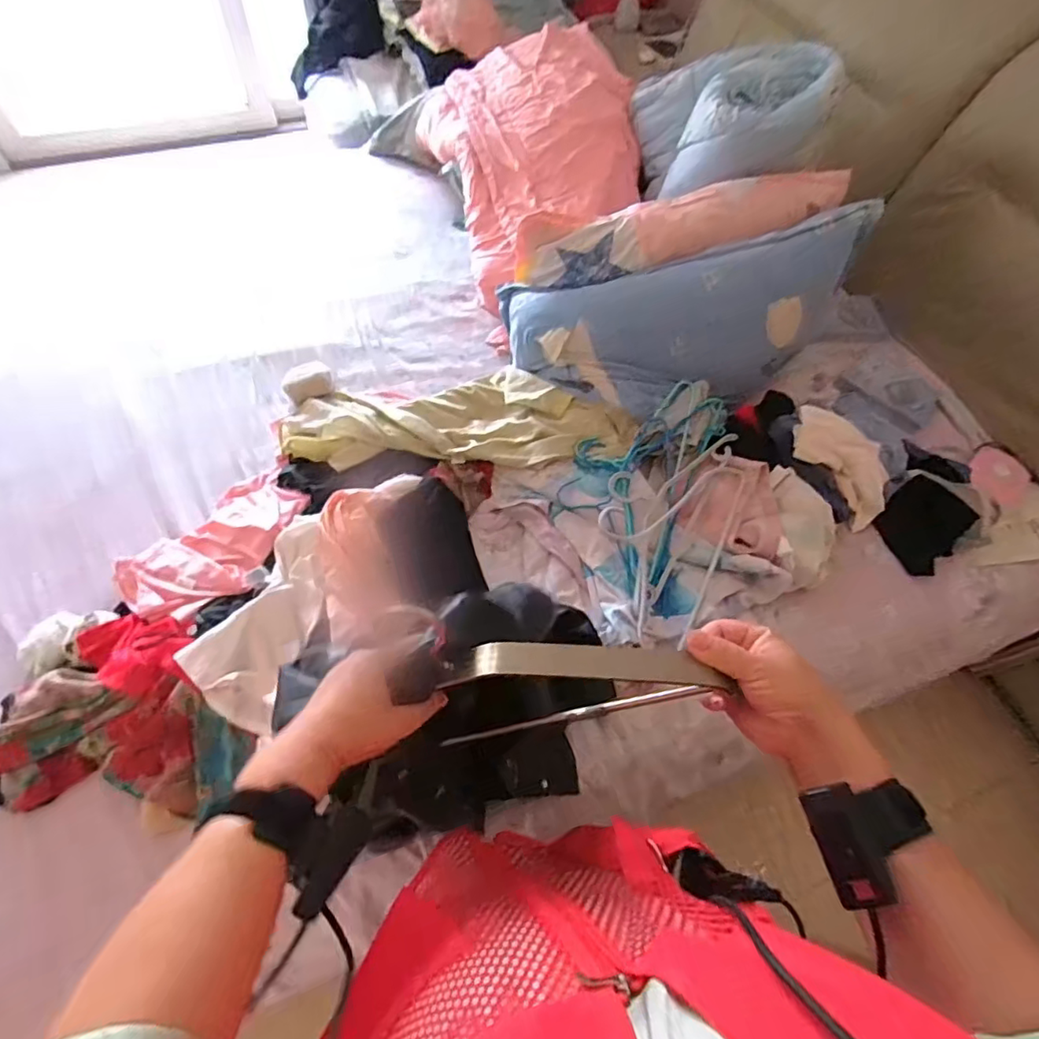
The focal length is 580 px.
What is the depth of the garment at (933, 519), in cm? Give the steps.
Opposite edges: (958, 484), (894, 557)
True size ≈ 19.5 cm
Apparent size = √((958 − 894)² + (557 − 484)²) = 97 px
Distance from the camera = focal length × true size ÷ apparent size = 580 × 19.5 ÷ 97 = 116.6 cm
